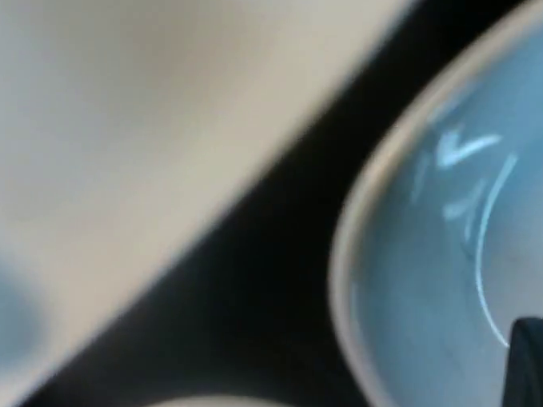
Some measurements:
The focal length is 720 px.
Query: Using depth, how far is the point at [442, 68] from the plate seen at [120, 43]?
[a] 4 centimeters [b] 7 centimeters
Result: [b]
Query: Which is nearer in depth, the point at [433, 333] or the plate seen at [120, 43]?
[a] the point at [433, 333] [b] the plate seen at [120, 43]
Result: [b]
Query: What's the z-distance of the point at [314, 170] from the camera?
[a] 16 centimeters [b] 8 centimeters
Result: [a]
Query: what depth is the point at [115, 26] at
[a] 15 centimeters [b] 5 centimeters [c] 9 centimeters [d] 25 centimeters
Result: [a]
